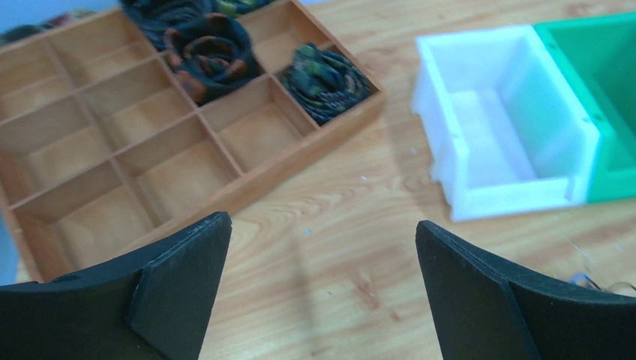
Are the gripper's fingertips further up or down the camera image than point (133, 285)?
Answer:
up
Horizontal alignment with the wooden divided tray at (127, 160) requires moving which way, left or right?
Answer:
left
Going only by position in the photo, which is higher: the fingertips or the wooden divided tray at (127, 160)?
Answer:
the wooden divided tray at (127, 160)
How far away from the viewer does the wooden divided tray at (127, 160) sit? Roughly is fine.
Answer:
0.30 m
